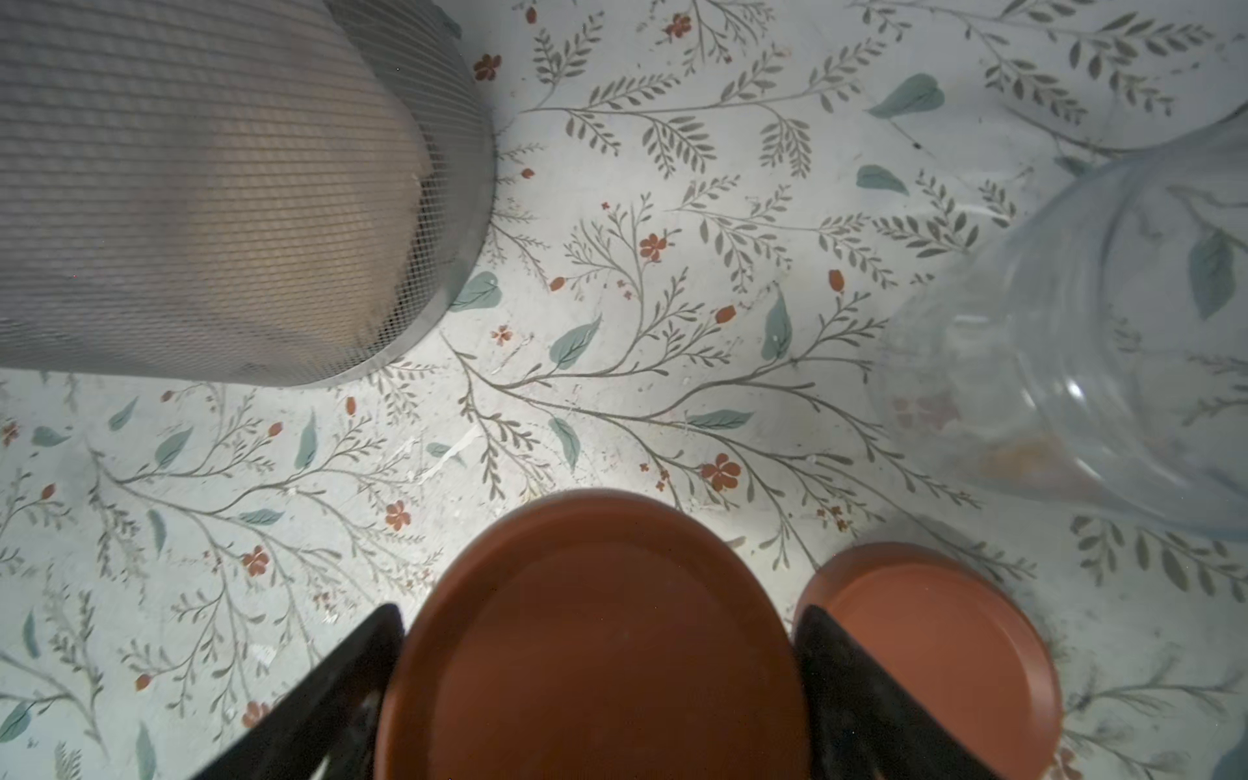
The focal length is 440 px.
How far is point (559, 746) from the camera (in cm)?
7.0
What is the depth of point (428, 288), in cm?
21.6
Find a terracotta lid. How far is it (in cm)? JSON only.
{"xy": [600, 654], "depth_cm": 7.3}
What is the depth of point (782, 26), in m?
0.22
